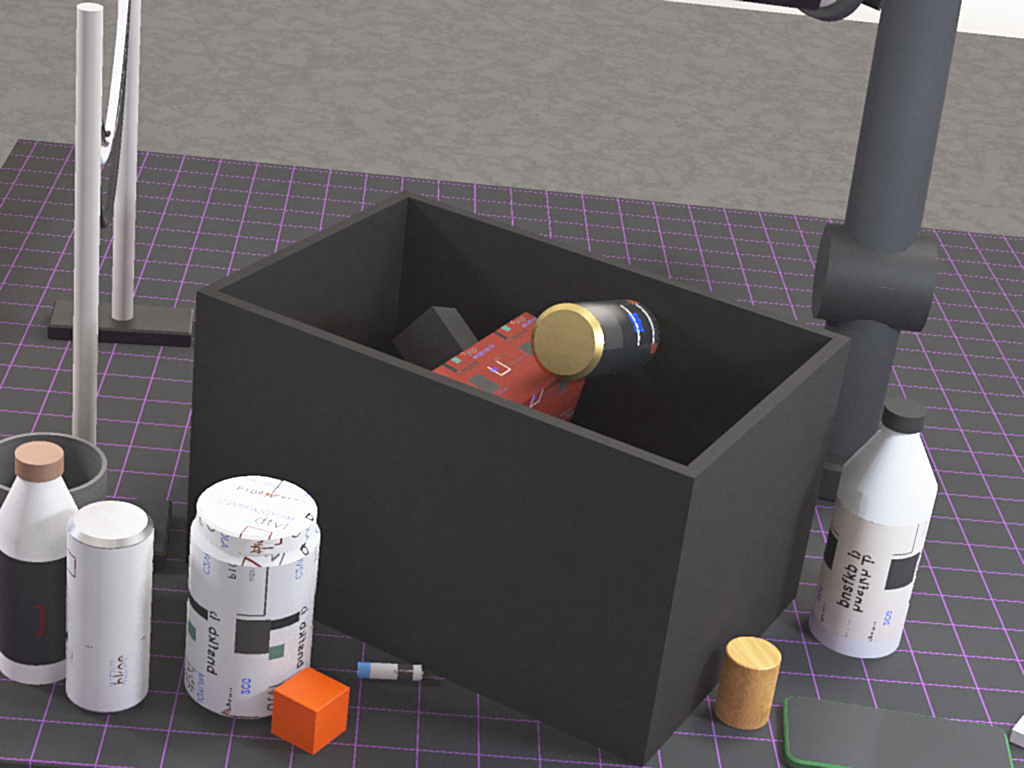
1. Camera distance of the bottle at <876, 538>? Answer in a sentence.
The distance between the lens and the bottle at <876, 538> is 4.5ft.
2. Tell me how far into the scene the jar at <250, 594> sits, measured from the camera. Answer in a sentence.
The z-distance from the camera to the jar at <250, 594> is 4.0ft.
3. Estimate how far from the lens the can at <108, 606> is. Answer in a sentence.
The can at <108, 606> sits 4.0ft from the camera.
4. the depth at point <577, 318>? Answer in a sentence.
The camera is separated from point <577, 318> by 4.3ft.
5. Which is closer to where the photo was taken from, point <910, 727> or point <565, 235>? Answer in a sentence.
Of point <910, 727> and point <565, 235>, nearest the camera position is point <910, 727>.
6. What's the range from the camera to point <356, 435>? Answer in a sentence.
Point <356, 435> is at a depth of 4.3ft.
7. Work out how far point <448, 371> is from the camera's viewpoint. Answer in a sentence.
The camera depth at point <448, 371> is 4.5ft.
8. From where this photo was taken, how far away is point <483, 629>? Answer in a sentence.
The range from the camera to point <483, 629> is 4.3ft.
